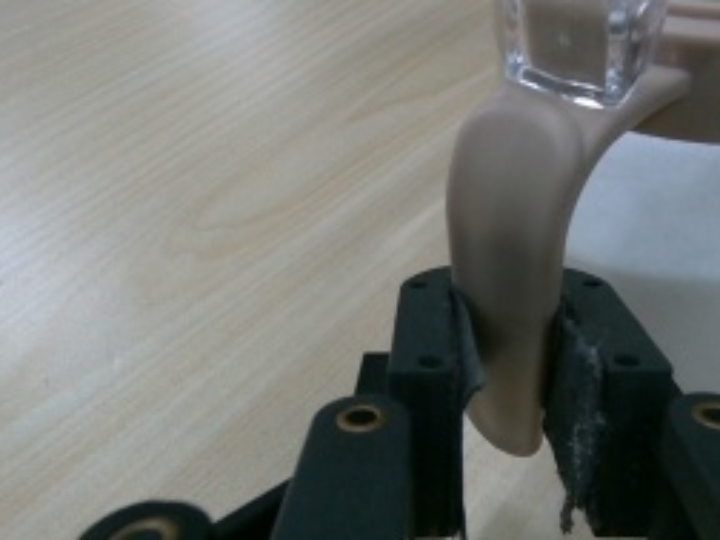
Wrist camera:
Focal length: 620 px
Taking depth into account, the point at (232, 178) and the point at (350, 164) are 4.3 cm apart.
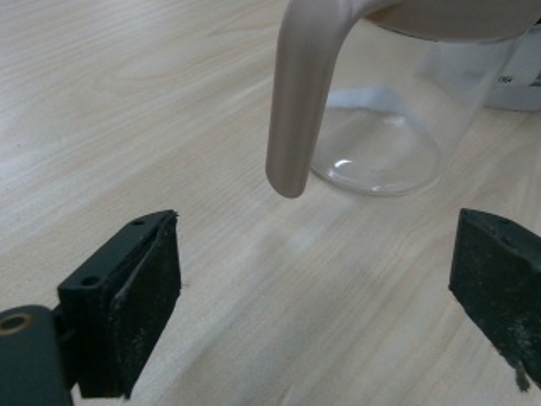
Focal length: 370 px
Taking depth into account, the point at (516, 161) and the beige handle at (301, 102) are 14.3 cm apart.
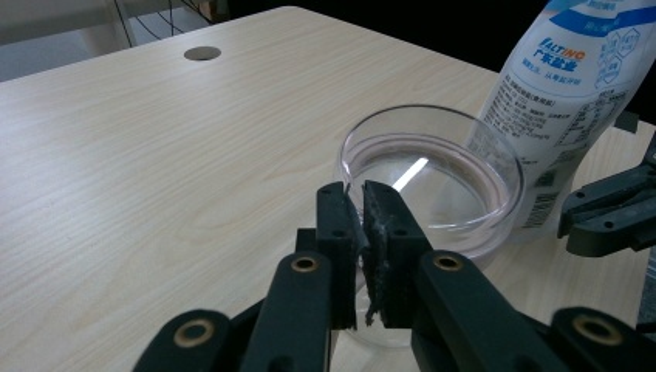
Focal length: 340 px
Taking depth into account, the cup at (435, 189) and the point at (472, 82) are 33.7 cm apart.
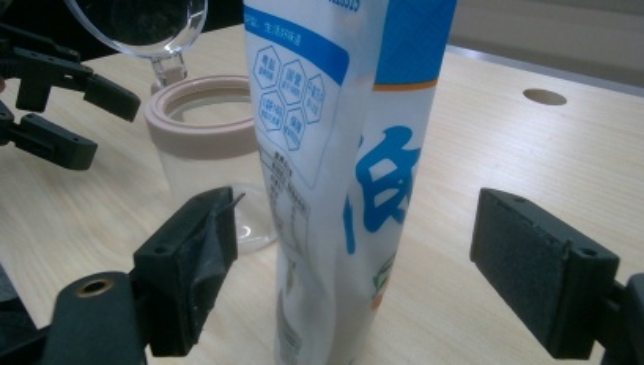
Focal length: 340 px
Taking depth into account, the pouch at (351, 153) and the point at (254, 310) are 14.4 cm apart.
